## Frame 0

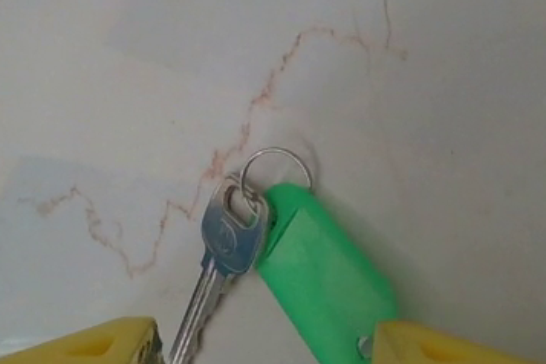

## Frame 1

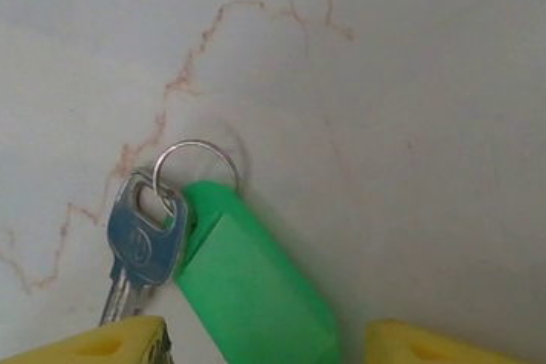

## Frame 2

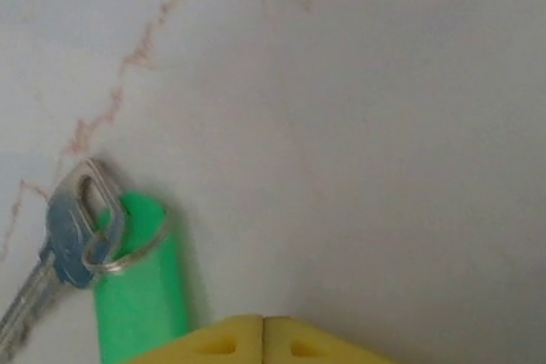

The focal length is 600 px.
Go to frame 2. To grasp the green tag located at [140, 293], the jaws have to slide left.
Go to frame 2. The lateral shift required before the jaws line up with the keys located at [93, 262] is 33 mm to the left.
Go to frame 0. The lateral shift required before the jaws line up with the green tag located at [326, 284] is 12 mm to the right.
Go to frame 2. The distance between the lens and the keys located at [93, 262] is 113 mm.
